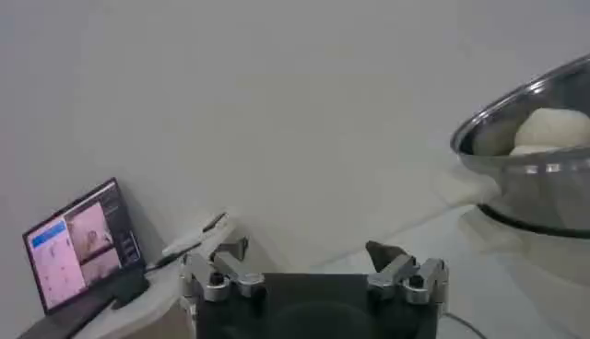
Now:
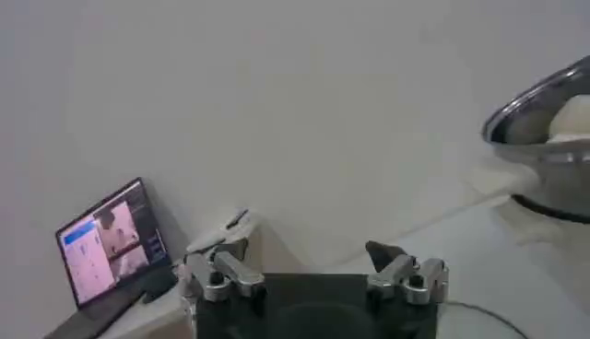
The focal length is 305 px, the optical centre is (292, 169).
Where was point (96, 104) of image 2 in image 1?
[69, 102]
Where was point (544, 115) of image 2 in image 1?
[510, 126]
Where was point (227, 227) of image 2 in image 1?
[203, 231]
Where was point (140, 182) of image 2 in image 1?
[115, 183]
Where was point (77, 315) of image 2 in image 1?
[45, 320]
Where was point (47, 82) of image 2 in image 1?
[16, 77]
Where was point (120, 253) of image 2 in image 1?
[92, 256]
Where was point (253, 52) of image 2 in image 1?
[233, 55]
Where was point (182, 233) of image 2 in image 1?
[158, 236]
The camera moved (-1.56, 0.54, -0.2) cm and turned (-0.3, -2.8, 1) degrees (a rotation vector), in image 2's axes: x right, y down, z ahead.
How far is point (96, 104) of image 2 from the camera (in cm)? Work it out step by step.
In image 1: (69, 102)
Lens distortion: small
With the camera's turn undone = (69, 102) rotated by (0.3, 2.8, -1) degrees = (90, 106)
Disparity in x = 90 − 96 = -6 px, too small to triangulate
Depth ≈ 79.6 cm
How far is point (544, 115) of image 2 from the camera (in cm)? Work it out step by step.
In image 1: (510, 126)
Lens distortion: small
With the camera's turn undone = (510, 126) rotated by (0.3, 2.8, -1) degrees = (533, 119)
Disparity in x = 533 − 544 = -11 px
Pixels from centre = 533 − 292 = 241 px
Depth = (focal length × move right − pixels from centre × move ahead) ÷ disparity = (305 × (-1.56) − 241 × (-0.2)) ÷ (-11) = (-475.8 − (-48.2)) ÷ (-11) = -427.6 ÷ (-11) = 38.9 cm
